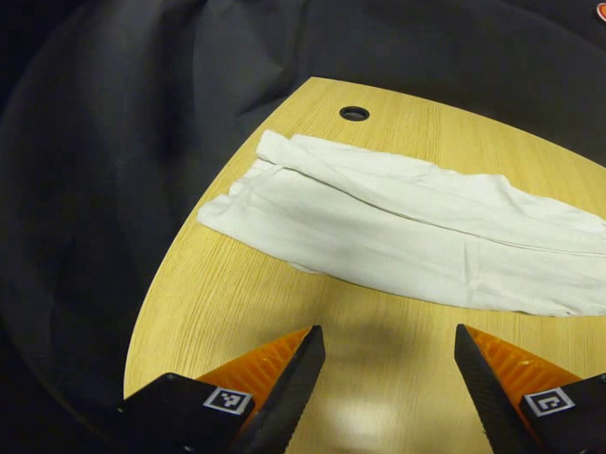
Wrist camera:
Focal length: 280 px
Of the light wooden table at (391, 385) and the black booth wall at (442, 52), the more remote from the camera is the black booth wall.
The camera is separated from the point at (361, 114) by 46.6 centimeters.
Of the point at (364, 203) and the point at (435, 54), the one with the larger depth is the point at (435, 54).
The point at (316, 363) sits 13.4 centimeters from the camera.
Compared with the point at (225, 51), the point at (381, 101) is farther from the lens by 8.6 centimeters.
